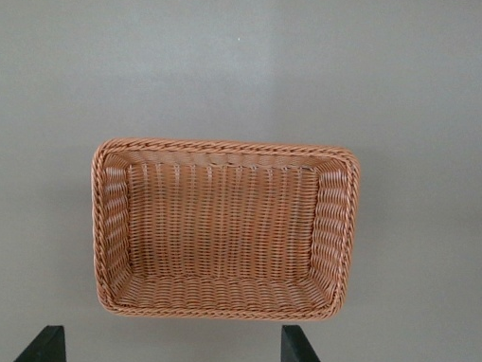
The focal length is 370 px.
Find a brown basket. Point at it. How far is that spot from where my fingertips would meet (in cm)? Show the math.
Where the fingertips would meet: pixel (174, 333), depth ≈ 16.4 cm
Brown basket: pixel (211, 228), depth ≈ 53.3 cm
Ahead = object depth - fingertip depth = 53.3 - 16.4 = 36.9 cm
Right of the fingertips ≈ 3.1 cm
Down from the fingertips ≈ -1.3 cm
Straight-line distance = √(ahead² + right² + down²) = √(36.9² + 3.1² + (-1.3)²) = 37.1 cm
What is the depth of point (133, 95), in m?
0.500
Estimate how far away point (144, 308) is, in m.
0.501
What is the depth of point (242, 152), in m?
0.455
